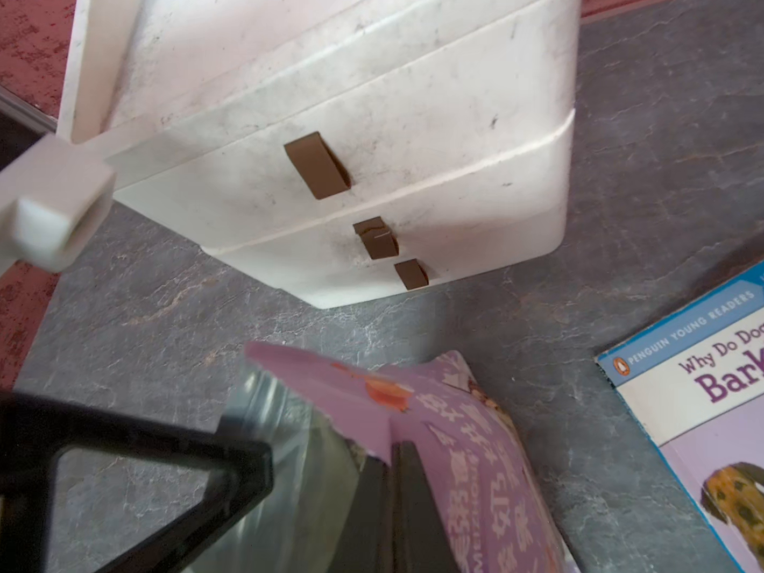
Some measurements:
[request] What is the lateral distance, with direction, from the gripper tips to the book? (Unit: mm)
[reply] right: 241
[request] from the fingertips, is the white foam drawer box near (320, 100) under 100 mm away
(yes/no)
[reply] No
